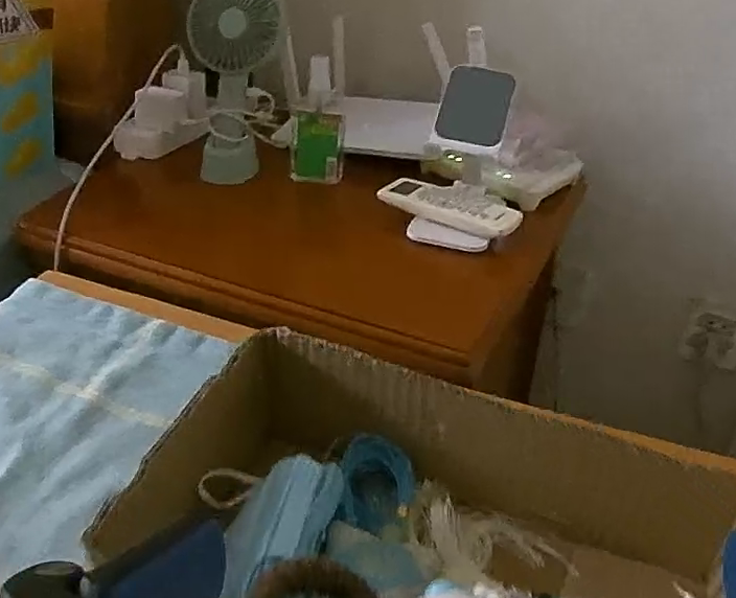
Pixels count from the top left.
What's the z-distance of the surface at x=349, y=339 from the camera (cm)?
It's roughly 59.2 cm from the lens.
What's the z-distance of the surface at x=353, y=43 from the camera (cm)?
It's roughly 91.8 cm from the lens.
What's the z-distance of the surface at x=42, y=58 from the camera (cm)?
It's roughly 80.4 cm from the lens.
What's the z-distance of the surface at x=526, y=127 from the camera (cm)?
It's roughly 82.4 cm from the lens.
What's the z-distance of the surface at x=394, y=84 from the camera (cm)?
It's roughly 92.2 cm from the lens.
